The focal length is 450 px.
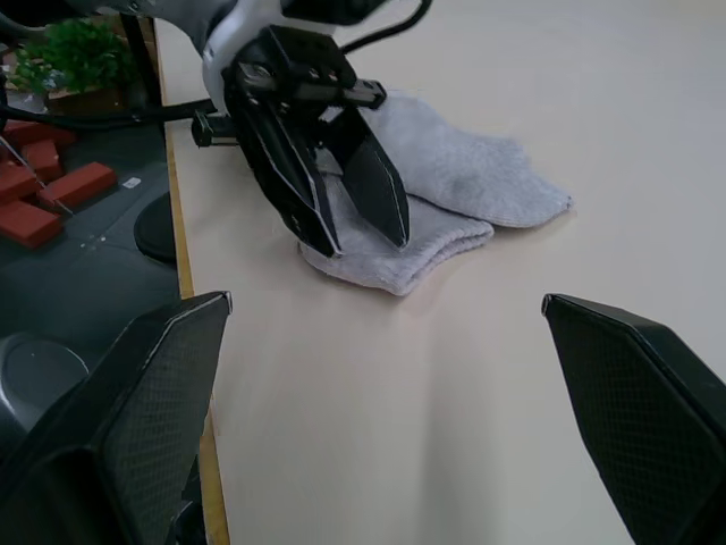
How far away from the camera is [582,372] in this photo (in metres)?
0.086

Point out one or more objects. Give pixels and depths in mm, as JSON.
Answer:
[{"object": "socks", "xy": [477, 169], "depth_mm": 251}]

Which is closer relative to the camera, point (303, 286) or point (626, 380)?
point (626, 380)

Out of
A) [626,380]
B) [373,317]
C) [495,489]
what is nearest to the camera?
[626,380]

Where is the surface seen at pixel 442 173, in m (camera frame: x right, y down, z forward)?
(0.044, -0.054, 0.248)

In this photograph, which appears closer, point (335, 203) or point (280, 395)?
point (280, 395)

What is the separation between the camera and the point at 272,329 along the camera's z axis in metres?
0.183

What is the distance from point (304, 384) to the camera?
0.165 m

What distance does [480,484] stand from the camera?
0.444ft

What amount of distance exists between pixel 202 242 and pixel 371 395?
0.122m

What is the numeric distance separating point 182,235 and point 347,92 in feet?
0.358

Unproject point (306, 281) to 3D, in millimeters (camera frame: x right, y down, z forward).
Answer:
(-26, 5, 201)

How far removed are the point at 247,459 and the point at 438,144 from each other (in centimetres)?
20.3

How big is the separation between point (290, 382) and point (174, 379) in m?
0.097

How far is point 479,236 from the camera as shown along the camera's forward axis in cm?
21.3

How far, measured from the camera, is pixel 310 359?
6.78 inches

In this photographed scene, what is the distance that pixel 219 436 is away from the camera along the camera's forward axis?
149 mm

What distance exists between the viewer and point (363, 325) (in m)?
0.182
